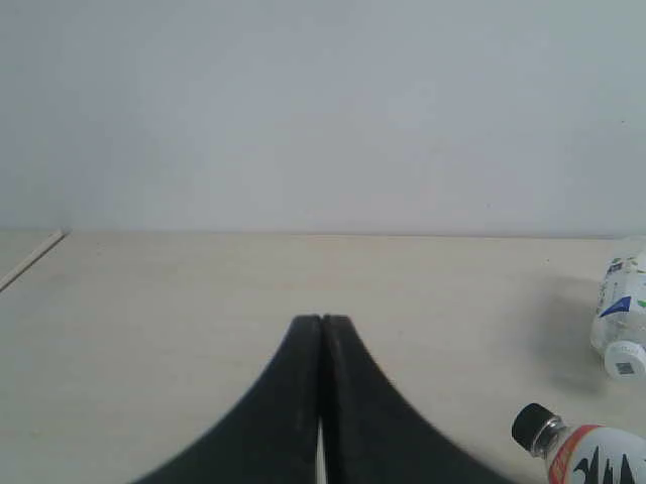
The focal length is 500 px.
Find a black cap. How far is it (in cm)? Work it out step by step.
Location: (530, 420)
Edge pixels: (517, 443), (541, 406)
Span in the image = sqrt((541 - 517)**2 + (443 - 406)**2) = 44 px
True span ~ 2.9 cm
Distance = focal length * true span / span in the image = 500 * 2.9 / 44 = 33.0 cm
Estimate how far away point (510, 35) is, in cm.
57.3
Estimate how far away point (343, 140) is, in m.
0.637
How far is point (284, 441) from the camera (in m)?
0.067
